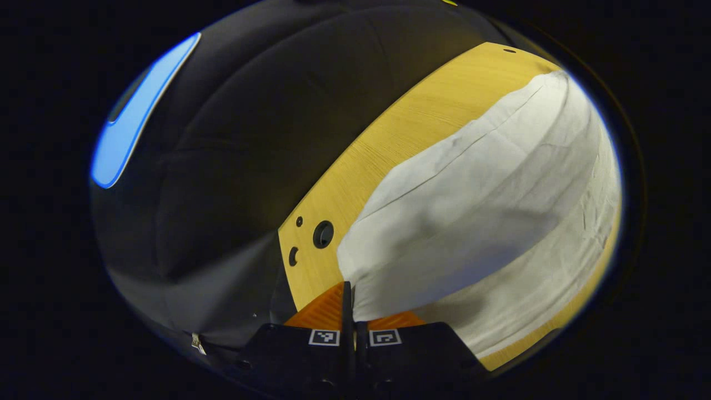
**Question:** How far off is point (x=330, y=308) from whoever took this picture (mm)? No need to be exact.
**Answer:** 89

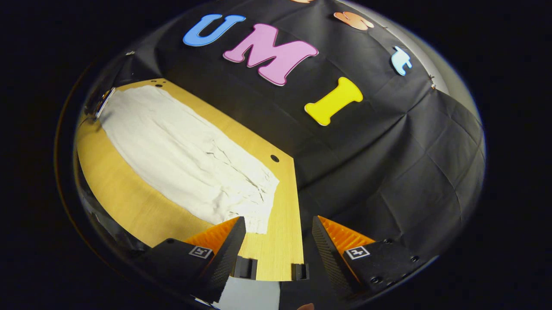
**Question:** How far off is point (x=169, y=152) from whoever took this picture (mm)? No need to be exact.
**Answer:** 303

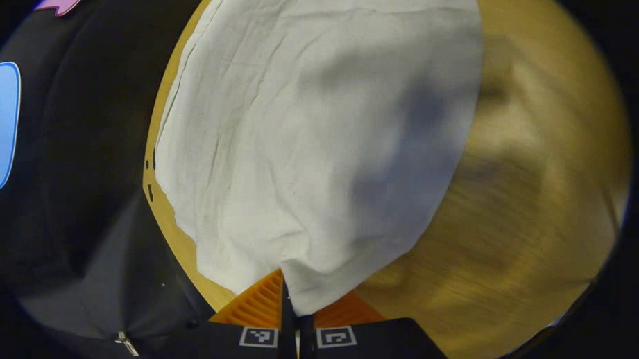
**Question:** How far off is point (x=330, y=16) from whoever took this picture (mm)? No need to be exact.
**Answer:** 107

